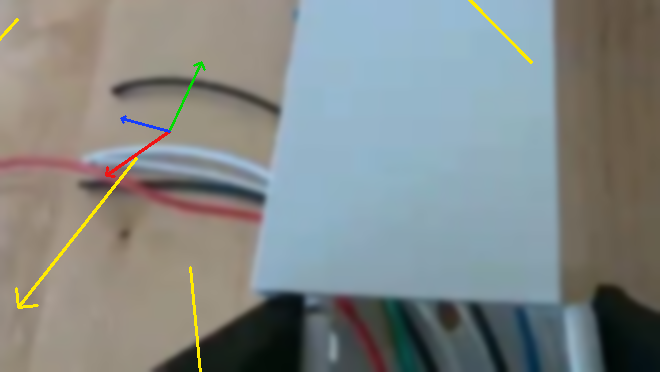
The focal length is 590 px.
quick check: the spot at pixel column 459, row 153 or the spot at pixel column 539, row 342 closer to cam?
The spot at pixel column 459, row 153

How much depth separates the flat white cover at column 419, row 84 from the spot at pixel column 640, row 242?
2.6cm

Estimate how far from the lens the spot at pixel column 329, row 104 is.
10.9cm

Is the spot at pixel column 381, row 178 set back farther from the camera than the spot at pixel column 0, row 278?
No

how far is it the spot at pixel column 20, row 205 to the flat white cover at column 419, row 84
13.0cm

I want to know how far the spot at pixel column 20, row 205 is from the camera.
17.9cm

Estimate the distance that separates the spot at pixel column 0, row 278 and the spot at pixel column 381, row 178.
12.3cm

